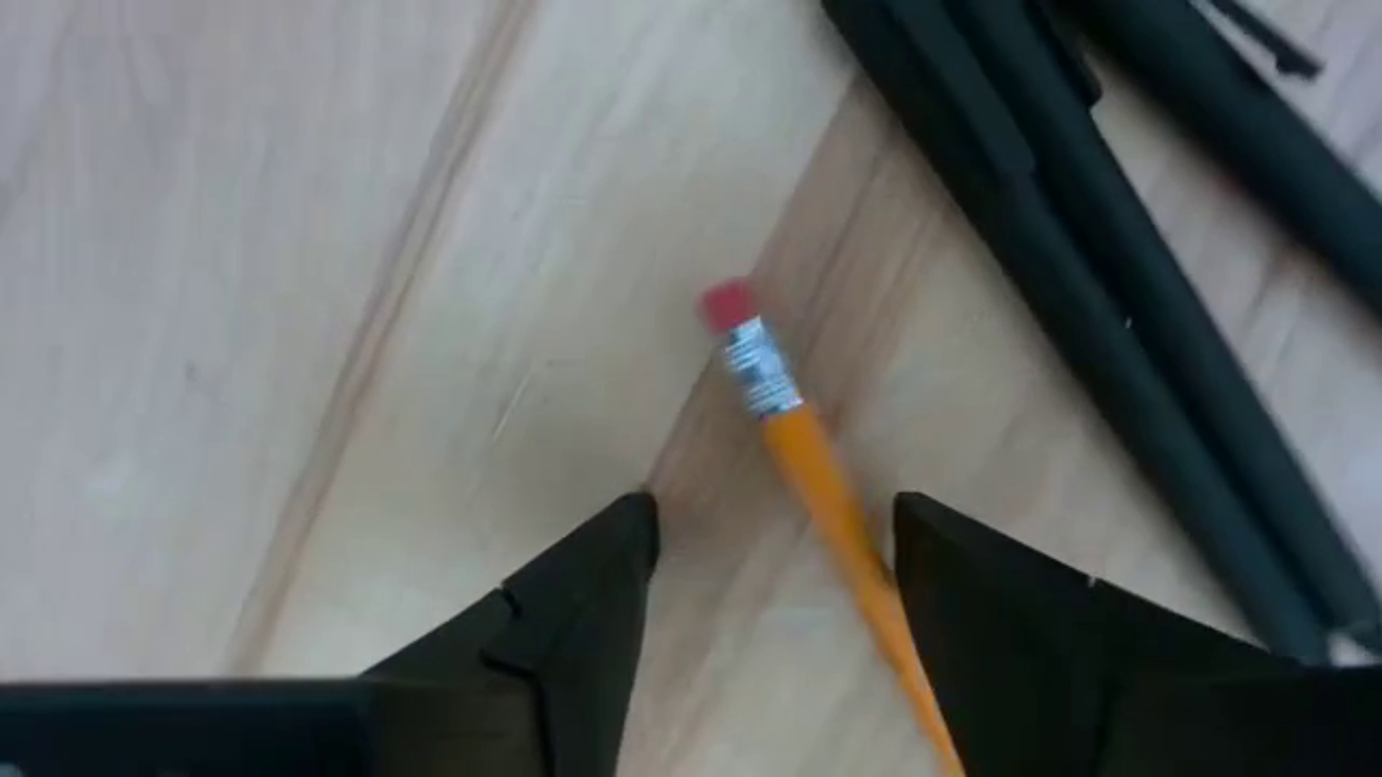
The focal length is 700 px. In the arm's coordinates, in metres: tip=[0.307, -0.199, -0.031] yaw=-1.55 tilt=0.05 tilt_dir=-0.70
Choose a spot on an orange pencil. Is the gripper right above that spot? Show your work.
Orange pencil: at (832, 508)
Where the gripper would land: (761, 518)
Gap right in the image ~ 0.003 m
Gap up in the image ~ 0.017 m
Image right, in the arm's axes = (cos(yaw), sin(yaw)) = (cos(-1.55), sin(-1.55)) = (0.021, -1.000)
Image up, in the arm's axes = (-sin(yaw), cos(yaw)) = (1.000, 0.021)
Move = gap right * image right + gap up * image up = 0.003 * (0.021, -1.000) + 0.017 * (1.000, 0.021) = (0.017, -0.003) m
Goal = tip + move = (0.307, -0.199) + (0.017, -0.003) = (0.324, -0.202) m
Distance to move = sqrt(0.017**2 + (-0.003)**2) = 0.017 m
Lined up (within 0.02 m)? 0.017 < 0.02, so yes
